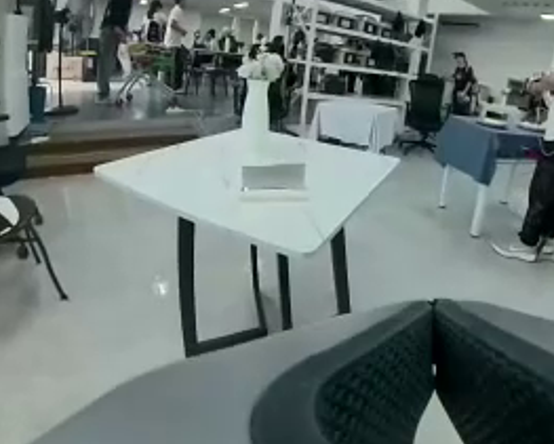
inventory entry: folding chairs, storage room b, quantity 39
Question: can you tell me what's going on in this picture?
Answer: a gripper faces a white table with a vase of flowers and a small box-like item on it, in a busy room with shelves, chairs and people in the background.

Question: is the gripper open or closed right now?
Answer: the gripper looks closed, with its two dark fingers meeting at the tips.

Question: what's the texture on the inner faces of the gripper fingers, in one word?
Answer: bumpy

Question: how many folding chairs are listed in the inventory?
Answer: the inventory lists 39 folding chairs.

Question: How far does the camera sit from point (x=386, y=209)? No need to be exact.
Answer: 2.4 m

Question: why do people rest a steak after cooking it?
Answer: so it keeps its juices

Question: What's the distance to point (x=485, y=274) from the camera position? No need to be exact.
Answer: 1.6 m

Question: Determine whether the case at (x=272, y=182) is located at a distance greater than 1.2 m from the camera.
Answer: no

